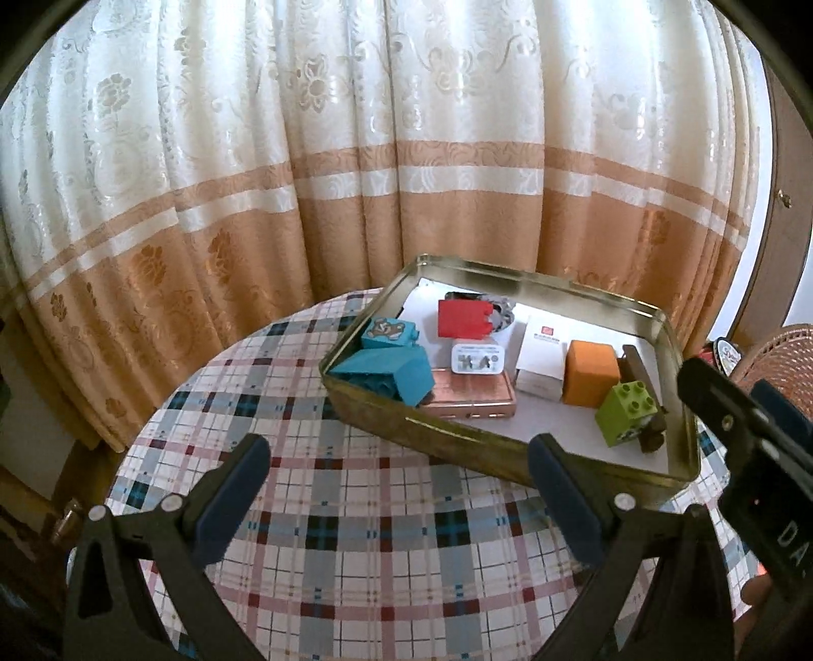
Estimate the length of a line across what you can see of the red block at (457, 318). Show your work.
True size ~ 4.3 cm
Opposite edges: (438, 318), (489, 320)
Size in the image = sqrt((489 - 438)**2 + (320 - 318)**2) = 51 px
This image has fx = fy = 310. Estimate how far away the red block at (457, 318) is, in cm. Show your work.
Depth = focal length * true size / size in the image = 310 * 4.3 / 51 = 26.1 cm
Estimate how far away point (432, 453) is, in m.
0.21
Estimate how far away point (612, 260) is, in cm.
46.0
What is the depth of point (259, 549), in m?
0.16
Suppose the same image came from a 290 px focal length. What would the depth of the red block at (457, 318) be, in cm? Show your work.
Depth = focal length * true size / size in the image = 290 * 4.3 / 51 = 24.5 cm
